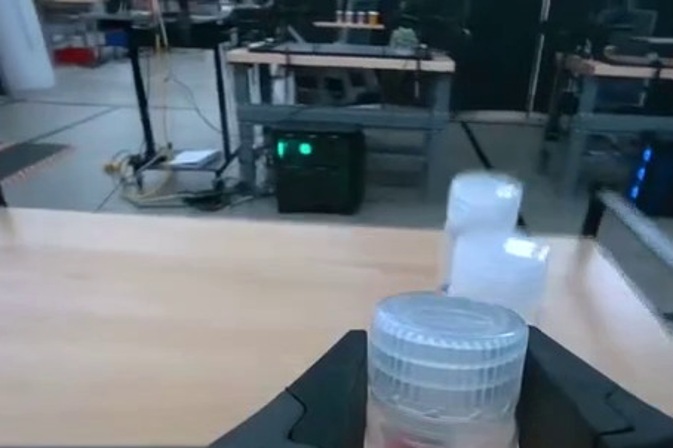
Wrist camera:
Using the ribbed cap at (448,344) as the baseline, is the shelf board at (169,298) farther from the camera or closer to it?
farther
With the gripper held still, toward which side of the image should the shelf board at (169,298) be moved to come in line with it?
right
To put the ribbed cap at (448,344) where the shelf board at (169,298) is, should it go right or left in the photo?
left
